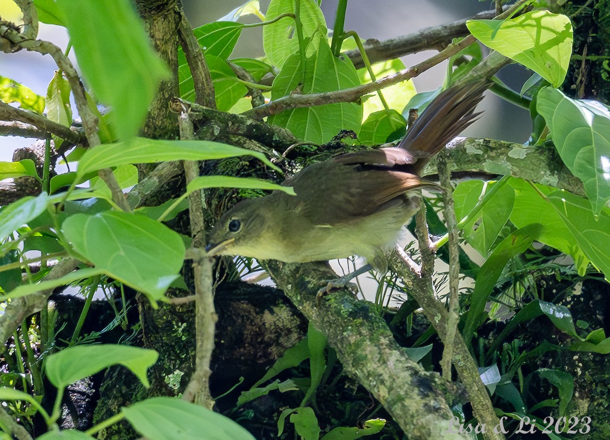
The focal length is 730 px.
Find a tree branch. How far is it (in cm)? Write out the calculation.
Location: (355, 91)
Endpoints: (243, 115), (474, 41)
Span in the image = sqrt((474 - 243)^2 + (115 - 41)^2) = 243 px
Physical span: about 15.7 cm
Distance = focal length * physical span / span in the image = 730 * 15.7 / 243 = 47.2 cm
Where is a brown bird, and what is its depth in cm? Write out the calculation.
Location: (347, 196)
Endpoints: (211, 254), (487, 86)
Span in the image = sqrt((487 - 211)^2 + (254 - 86)^2) = 323 px
Physical span: about 19.8 cm
Distance = focal length * physical span / span in the image = 730 * 19.8 / 323 = 44.7 cm
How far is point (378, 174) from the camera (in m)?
0.445
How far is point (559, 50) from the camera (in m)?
0.385
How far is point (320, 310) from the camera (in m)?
0.385
